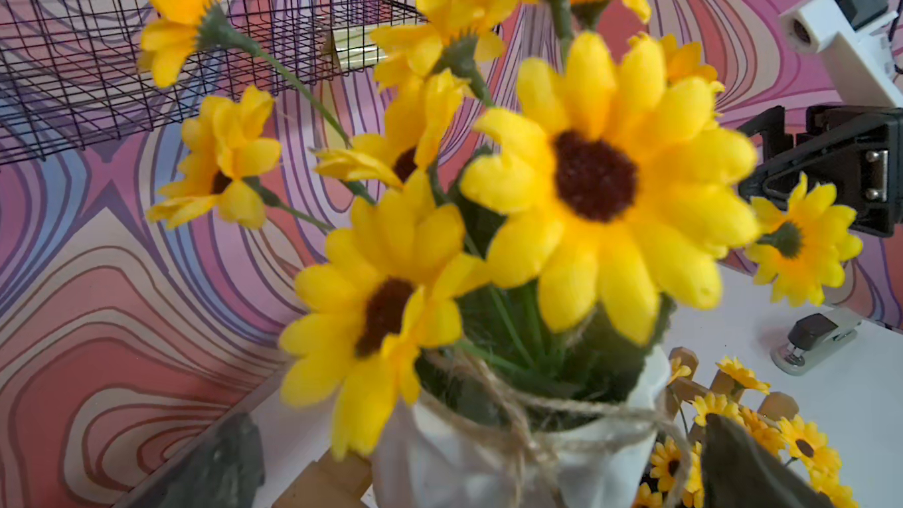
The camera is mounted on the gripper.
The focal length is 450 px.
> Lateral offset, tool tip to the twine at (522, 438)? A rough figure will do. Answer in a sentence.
The TCP must translate sideways to align with the twine at (522, 438), by 0.01 metres to the right.
